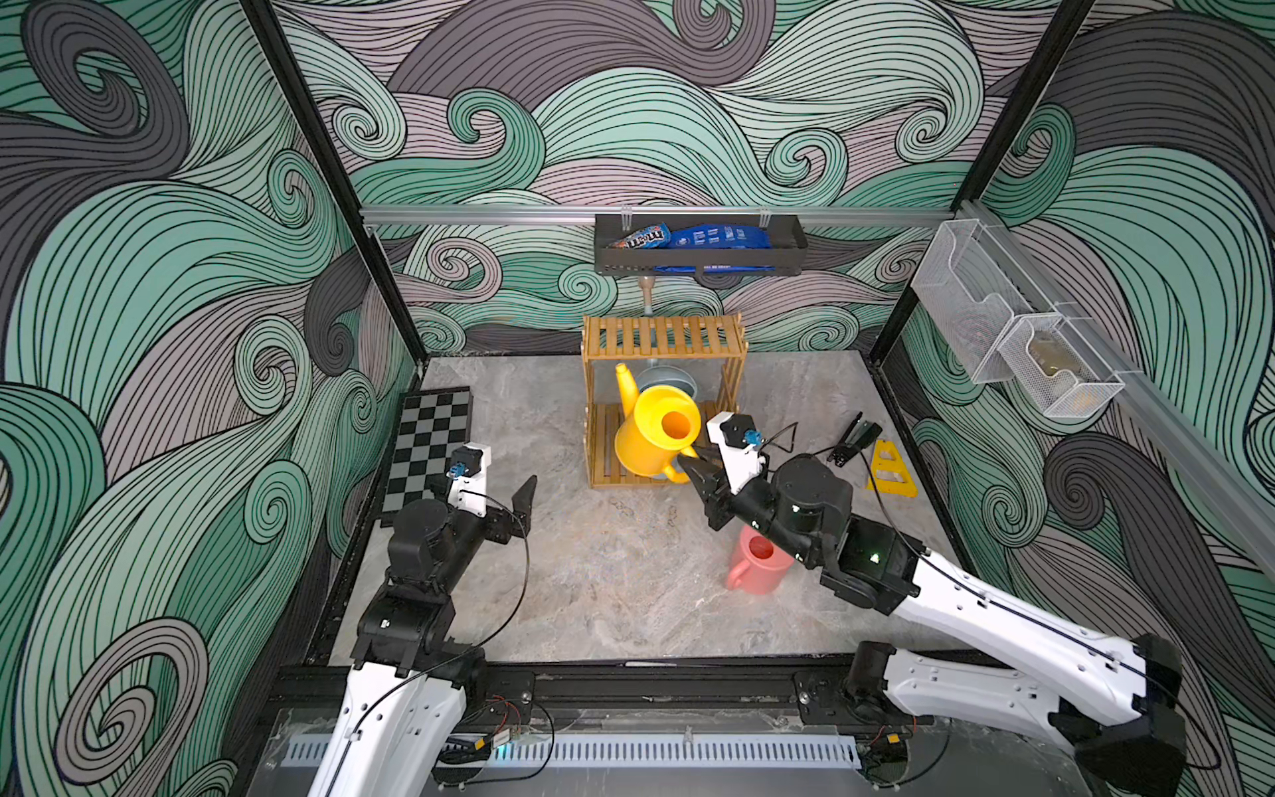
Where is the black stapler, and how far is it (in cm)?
(864, 433), 105.0 cm
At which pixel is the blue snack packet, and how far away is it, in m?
(756, 236), 0.942 m
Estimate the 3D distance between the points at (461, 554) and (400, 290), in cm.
76.7
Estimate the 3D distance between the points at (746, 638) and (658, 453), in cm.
41.1
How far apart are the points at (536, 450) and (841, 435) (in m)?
0.67
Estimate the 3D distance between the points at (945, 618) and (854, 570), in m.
0.09
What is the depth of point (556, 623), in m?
0.83
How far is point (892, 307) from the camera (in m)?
1.16
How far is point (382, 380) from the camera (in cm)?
110.1
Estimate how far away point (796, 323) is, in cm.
120.9
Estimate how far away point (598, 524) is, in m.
0.94
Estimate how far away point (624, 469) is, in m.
0.73
